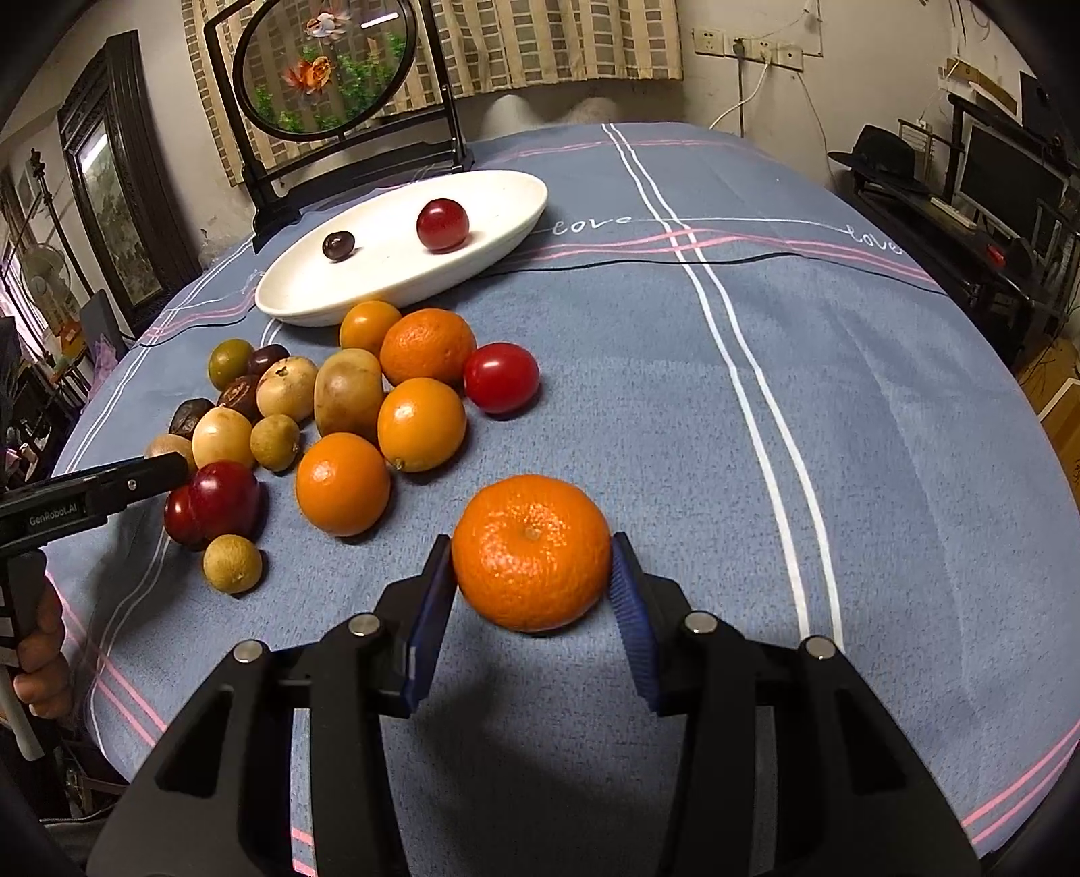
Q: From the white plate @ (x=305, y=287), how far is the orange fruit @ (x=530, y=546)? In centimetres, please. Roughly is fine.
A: 33 centimetres
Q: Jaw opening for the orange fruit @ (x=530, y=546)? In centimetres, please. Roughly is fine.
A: 4 centimetres
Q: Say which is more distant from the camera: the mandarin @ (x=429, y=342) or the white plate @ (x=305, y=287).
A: The white plate
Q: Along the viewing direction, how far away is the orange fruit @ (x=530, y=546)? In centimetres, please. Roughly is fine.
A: 10 centimetres
